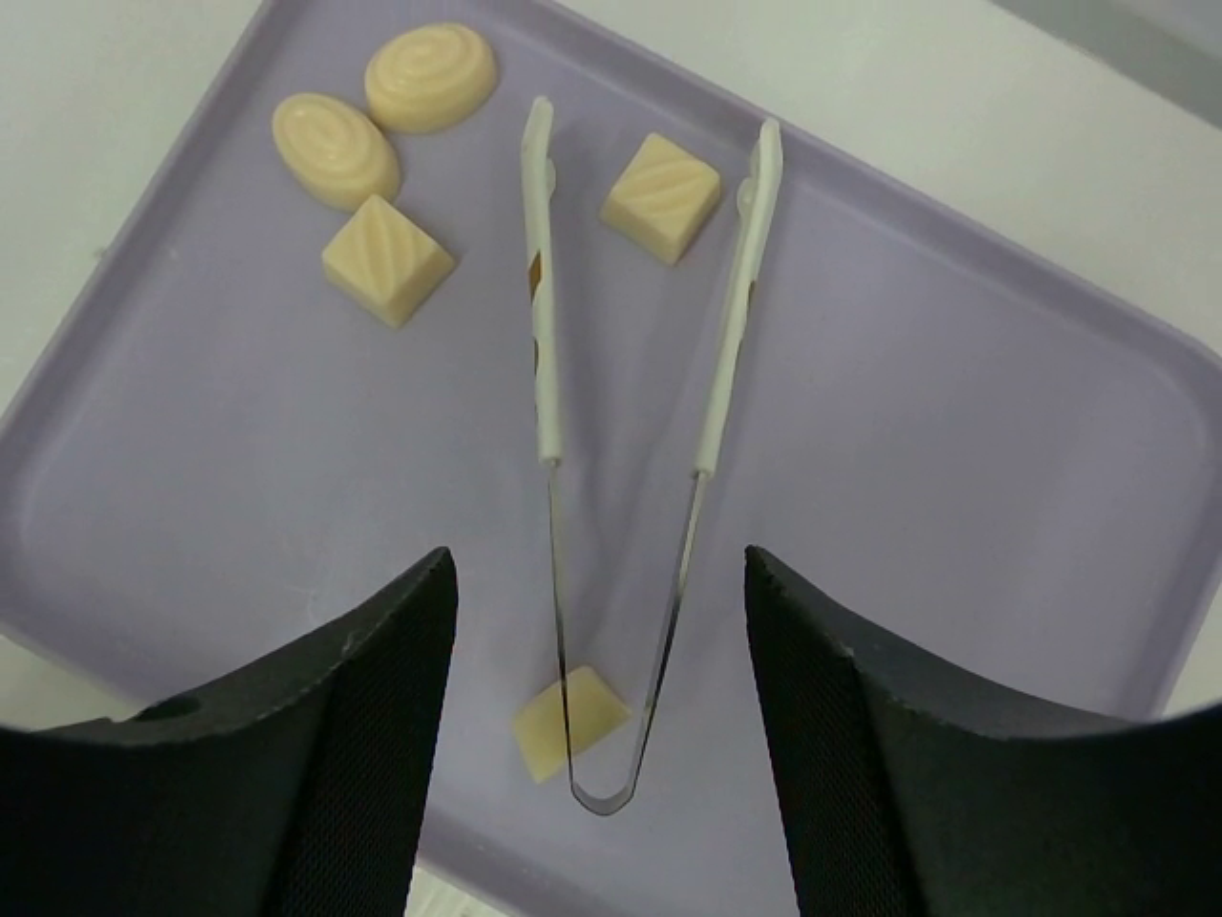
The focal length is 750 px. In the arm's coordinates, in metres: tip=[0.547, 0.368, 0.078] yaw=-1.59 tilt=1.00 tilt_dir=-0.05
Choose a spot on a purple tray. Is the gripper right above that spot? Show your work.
Purple tray: at (974, 444)
Spot straight below the gripper: (589, 564)
Offset right in the image ≈ 0.110 m
Offset up in the image ≈ 0.034 m
Image right, in the arm's axes = (cos(yaw), sin(yaw)) = (cos(-1.59), sin(-1.59)) = (-0.019, -1.000)
Image up, in the arm's axes = (-sin(yaw), cos(yaw)) = (1.000, -0.019)
Move = offset right × image right + offset up × image up = 0.110 × (-0.019, -1.000) + 0.034 × (1.000, -0.019) = (0.032, -0.111) m
Target = tip + move = (0.547, 0.368) + (0.032, -0.111) = (0.579, 0.257) m
Distance to move = √(0.032² + (-0.111)²) = 0.116 m
Lined up (within 0.02 m)? 0.116 ≥ 0.02, so no
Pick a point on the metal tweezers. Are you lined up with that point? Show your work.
Metal tweezers: at (757, 191)
Spot straight below the gripper: (589, 564)
Offset right in the image ≈ 0.048 m
Offset up in the image ≈ 0.106 m
Image right, in the arm's axes = (cos(yaw), sin(yaw)) = (cos(-1.59), sin(-1.59)) = (-0.019, -1.000)
Image up, in the arm's axes = (-sin(yaw), cos(yaw)) = (1.000, -0.019)
Move = offset right × image right + offset up × image up = 0.048 × (-0.019, -1.000) + 0.106 × (1.000, -0.019) = (0.105, -0.050) m
Target = tip + move = (0.547, 0.368) + (0.105, -0.050) = (0.652, 0.318) m
Distance to move = √(0.105² + (-0.050)²) = 0.116 m
Lined up (within 0.02 m)? 0.116 ≥ 0.02, so no
